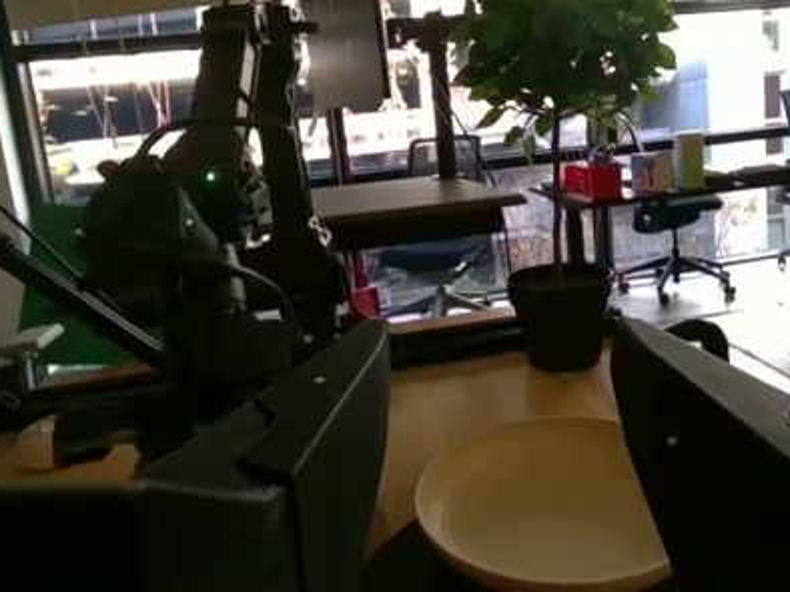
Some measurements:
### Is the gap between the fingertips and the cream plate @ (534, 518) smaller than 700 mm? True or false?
true

